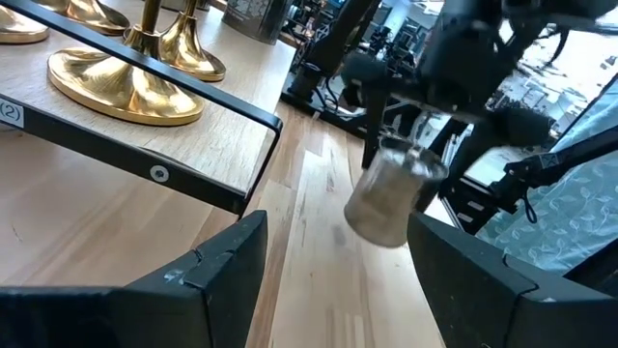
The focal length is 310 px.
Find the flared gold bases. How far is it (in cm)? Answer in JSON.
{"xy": [126, 87], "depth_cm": 13.8}
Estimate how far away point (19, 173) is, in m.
0.270
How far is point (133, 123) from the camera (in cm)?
13.6
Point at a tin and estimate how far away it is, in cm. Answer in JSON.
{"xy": [391, 197], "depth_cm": 29.0}
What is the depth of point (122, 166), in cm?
12.4
